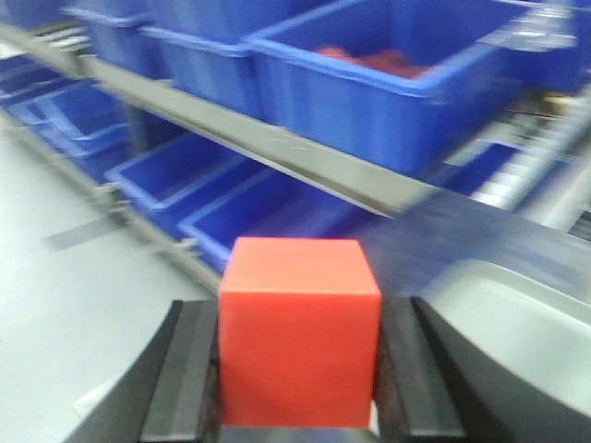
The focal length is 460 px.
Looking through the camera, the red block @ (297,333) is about 10 cm away.
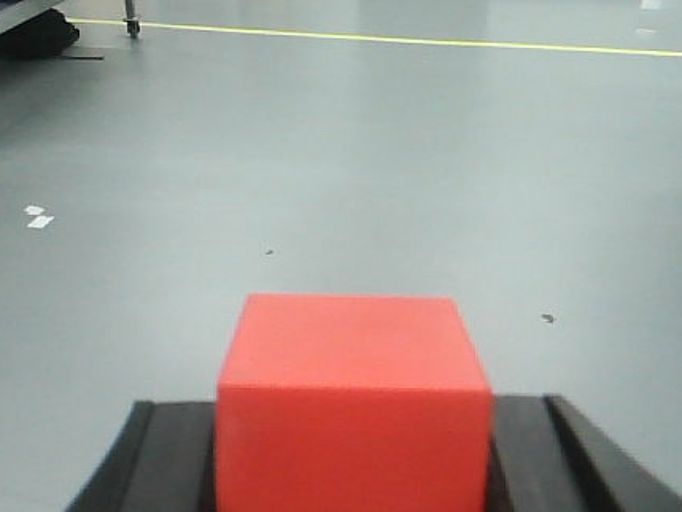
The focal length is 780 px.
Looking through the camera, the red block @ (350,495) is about 10 cm away.
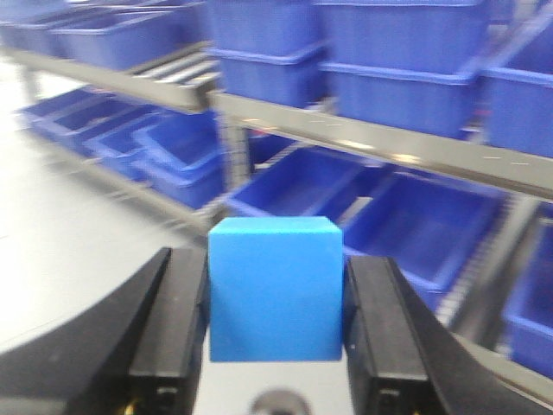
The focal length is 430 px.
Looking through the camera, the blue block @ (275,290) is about 11 cm away.
